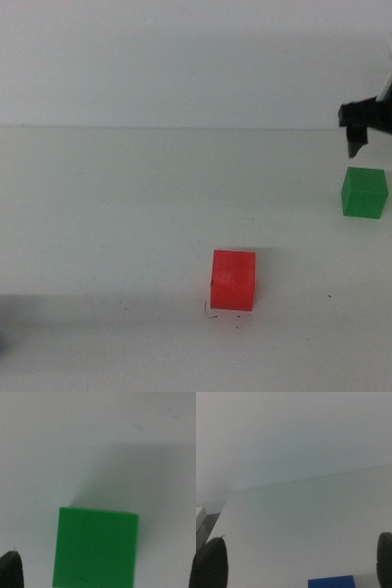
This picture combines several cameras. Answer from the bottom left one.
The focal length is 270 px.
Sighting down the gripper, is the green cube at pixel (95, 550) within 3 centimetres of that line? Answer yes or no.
Yes.
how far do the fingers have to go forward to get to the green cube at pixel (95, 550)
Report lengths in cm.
4.4 centimetres.
